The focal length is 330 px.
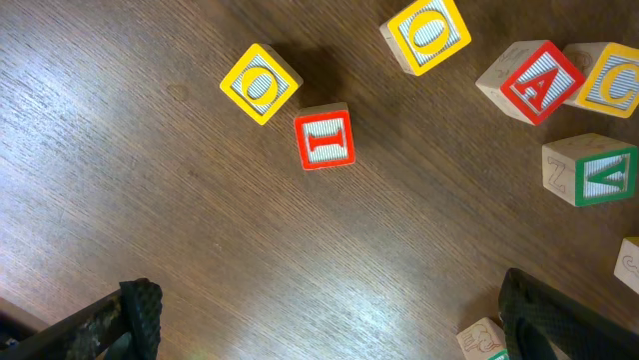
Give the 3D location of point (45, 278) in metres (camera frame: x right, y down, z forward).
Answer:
(-0.223, 0.079, 0.261)

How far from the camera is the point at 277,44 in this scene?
187 mm

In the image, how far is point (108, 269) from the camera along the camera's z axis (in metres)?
0.25

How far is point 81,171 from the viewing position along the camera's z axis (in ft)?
0.73

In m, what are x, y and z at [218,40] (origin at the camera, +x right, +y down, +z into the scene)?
(-0.059, -0.082, 0.188)

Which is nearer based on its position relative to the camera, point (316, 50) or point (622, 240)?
point (316, 50)

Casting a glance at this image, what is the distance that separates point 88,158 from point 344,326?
0.23 m

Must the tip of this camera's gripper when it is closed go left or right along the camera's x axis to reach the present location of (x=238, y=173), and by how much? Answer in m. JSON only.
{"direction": "left", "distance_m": 0.054}

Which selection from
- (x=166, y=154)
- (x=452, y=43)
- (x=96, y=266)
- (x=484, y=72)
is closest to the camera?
(x=452, y=43)

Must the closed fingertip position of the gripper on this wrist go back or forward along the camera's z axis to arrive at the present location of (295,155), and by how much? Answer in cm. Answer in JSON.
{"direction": "forward", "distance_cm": 11.5}

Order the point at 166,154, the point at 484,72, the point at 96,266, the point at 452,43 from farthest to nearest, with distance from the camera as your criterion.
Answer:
the point at 96,266, the point at 166,154, the point at 484,72, the point at 452,43

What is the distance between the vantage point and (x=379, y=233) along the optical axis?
228 mm

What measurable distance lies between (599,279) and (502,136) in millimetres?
137

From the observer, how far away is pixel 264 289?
252mm

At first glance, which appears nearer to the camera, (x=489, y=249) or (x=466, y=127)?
(x=466, y=127)

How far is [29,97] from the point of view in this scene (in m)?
0.21

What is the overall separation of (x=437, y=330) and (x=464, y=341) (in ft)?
0.08

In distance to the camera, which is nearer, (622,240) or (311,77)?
(311,77)

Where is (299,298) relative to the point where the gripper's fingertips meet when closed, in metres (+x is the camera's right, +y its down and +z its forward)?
(-0.016, 0.058, 0.158)

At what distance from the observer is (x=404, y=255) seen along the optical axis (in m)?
0.23

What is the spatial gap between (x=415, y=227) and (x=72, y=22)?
0.25 metres

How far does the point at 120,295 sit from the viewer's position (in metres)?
0.08

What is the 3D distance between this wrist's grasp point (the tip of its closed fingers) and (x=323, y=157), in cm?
9.5

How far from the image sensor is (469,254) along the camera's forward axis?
0.756ft

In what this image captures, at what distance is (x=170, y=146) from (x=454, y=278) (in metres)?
0.22

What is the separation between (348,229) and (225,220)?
0.289 ft

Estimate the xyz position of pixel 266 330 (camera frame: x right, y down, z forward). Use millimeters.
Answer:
(-45, 124, 267)
